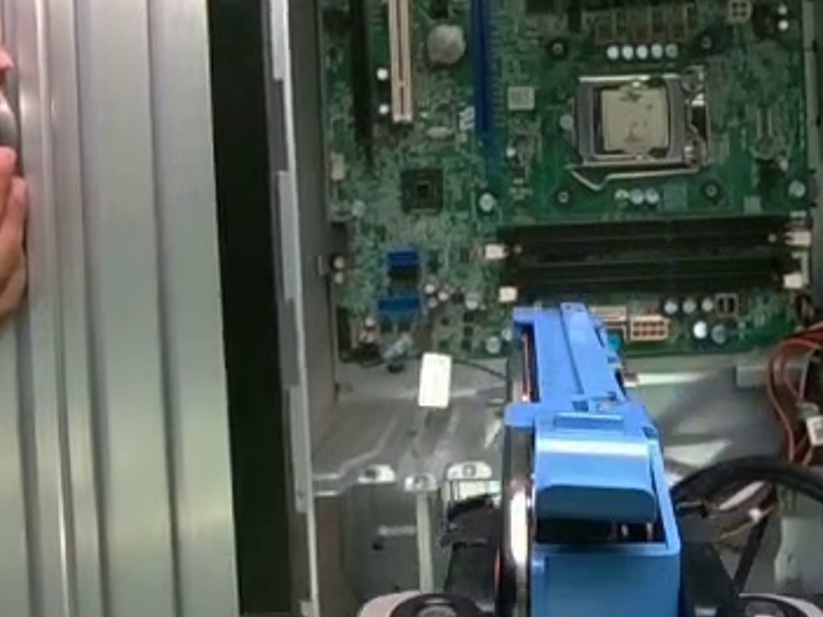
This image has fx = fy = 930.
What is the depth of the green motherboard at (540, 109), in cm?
47.2
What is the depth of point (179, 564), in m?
0.495
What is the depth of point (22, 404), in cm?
49.7
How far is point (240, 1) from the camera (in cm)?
31.8
